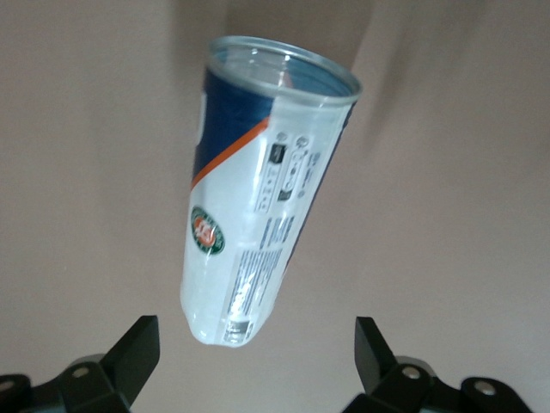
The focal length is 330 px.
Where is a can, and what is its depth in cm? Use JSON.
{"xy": [278, 101], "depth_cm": 12.8}
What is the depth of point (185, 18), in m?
0.177
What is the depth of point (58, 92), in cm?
20.4
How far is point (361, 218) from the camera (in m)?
0.259
